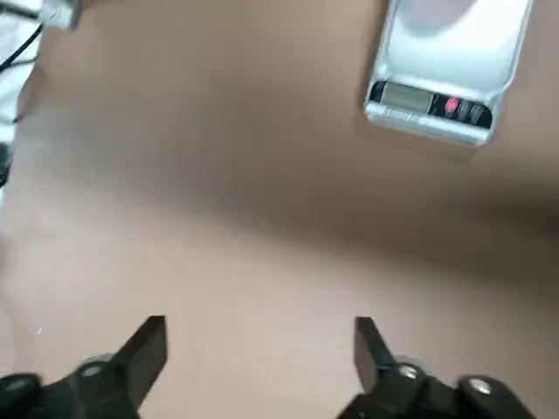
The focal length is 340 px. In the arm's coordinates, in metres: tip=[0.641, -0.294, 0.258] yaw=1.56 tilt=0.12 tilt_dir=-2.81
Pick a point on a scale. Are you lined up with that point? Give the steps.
Scale: pixel (449, 54)
Spot straight below the gripper: (286, 253)
Offset right in the image: about 0.180 m
Offset up in the image: about 0.222 m
Image right, in the arm's axes = (cos(yaw), sin(yaw)) = (cos(1.56), sin(1.56)) = (0.011, 1.000)
Image up, in the arm's axes = (-sin(yaw), cos(yaw)) = (-1.000, 0.011)
Move = offset right * image right + offset up * image up = 0.180 * (0.011, 1.000) + 0.222 * (-1.000, 0.011) = (-0.220, 0.182) m
New position = tip + move = (0.641, -0.294) + (-0.220, 0.182) = (0.421, -0.112) m
Distance to move = sqrt((-0.220)^2 + 0.182^2) = 0.286 m
Lined up (within 0.02 m)? 0.286 >= 0.02, so no
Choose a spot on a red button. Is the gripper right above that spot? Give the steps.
Red button: pixel (452, 102)
Spot straight below the gripper: (286, 253)
Offset right in the image: about 0.190 m
Offset up in the image: about 0.175 m
Image right, in the arm's axes = (cos(yaw), sin(yaw)) = (cos(1.56), sin(1.56)) = (0.011, 1.000)
Image up, in the arm's axes = (-sin(yaw), cos(yaw)) = (-1.000, 0.011)
Move = offset right * image right + offset up * image up = 0.190 * (0.011, 1.000) + 0.175 * (-1.000, 0.011) = (-0.173, 0.192) m
New position = tip + move = (0.641, -0.294) + (-0.173, 0.192) = (0.468, -0.102) m
Distance to move = sqrt((-0.173)^2 + 0.192^2) = 0.258 m
Lined up (within 0.02 m)? 0.258 >= 0.02, so no
